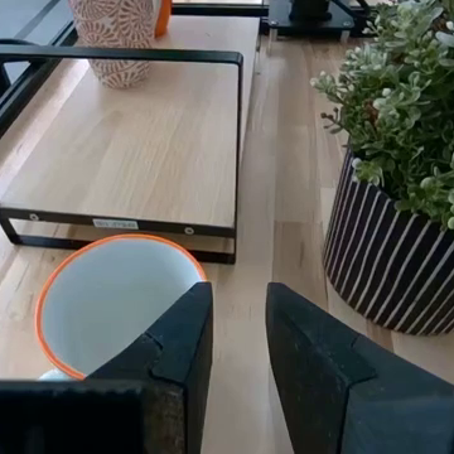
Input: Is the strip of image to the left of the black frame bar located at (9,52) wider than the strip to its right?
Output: no
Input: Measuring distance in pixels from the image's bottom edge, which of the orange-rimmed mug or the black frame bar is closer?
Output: the orange-rimmed mug
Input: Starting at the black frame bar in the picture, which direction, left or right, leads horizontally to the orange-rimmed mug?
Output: right
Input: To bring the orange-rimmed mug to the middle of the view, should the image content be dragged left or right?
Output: right
